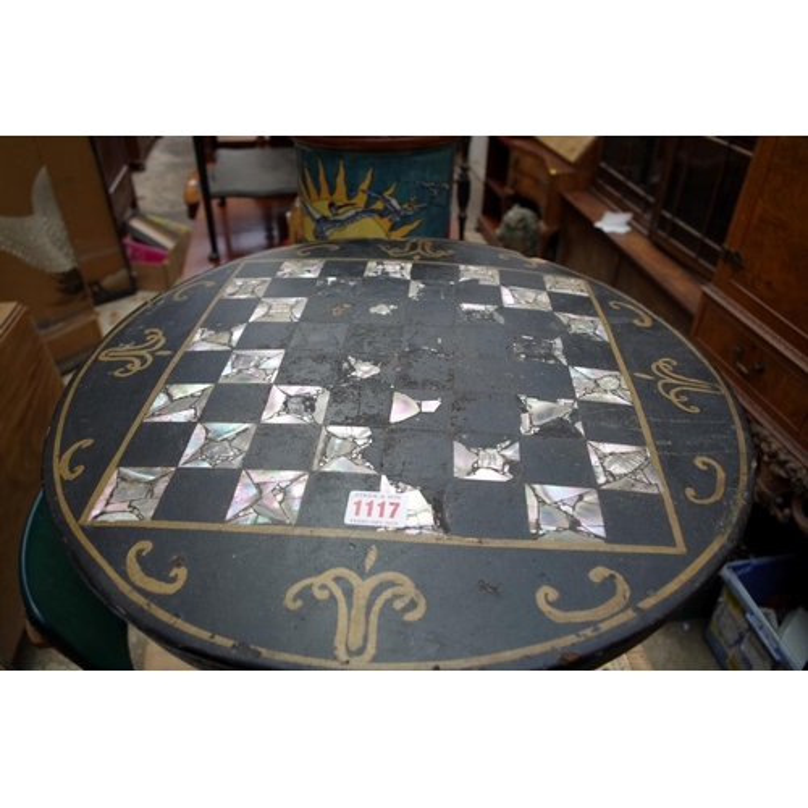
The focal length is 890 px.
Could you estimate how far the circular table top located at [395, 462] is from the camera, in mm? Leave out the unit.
592

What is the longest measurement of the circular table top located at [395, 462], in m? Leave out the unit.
0.470

